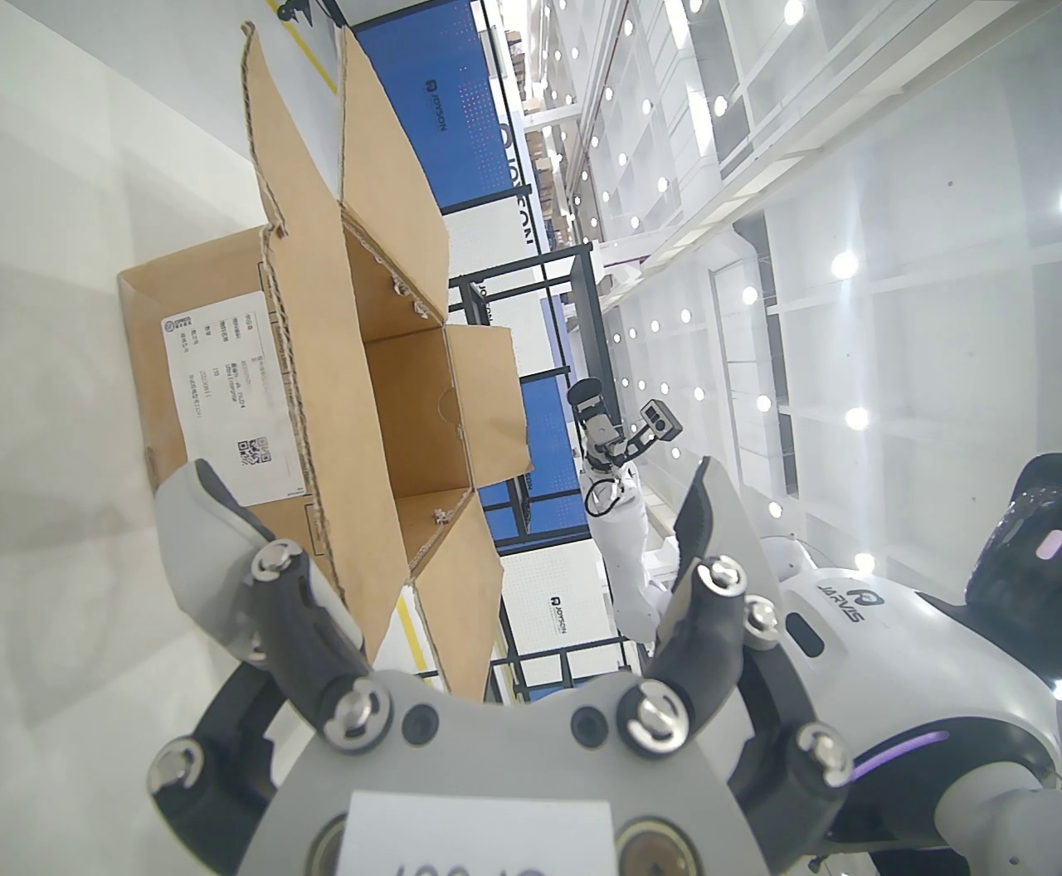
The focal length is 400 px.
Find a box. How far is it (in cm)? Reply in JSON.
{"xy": [332, 397], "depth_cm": 14.1}
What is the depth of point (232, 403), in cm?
24.3
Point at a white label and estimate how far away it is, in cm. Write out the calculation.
Location: (225, 390)
Endpoints: (210, 305), (254, 504)
Size in pixels = sqrt((254 - 210)^2 + (504 - 305)^2) = 204 px
True size: about 12.7 cm
Distance = focal length * true size / size in pixels = 400 * 12.7 / 204 = 24.9 cm
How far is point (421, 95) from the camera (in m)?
2.842
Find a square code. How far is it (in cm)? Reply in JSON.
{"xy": [254, 450], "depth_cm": 24.4}
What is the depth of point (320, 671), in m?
0.068
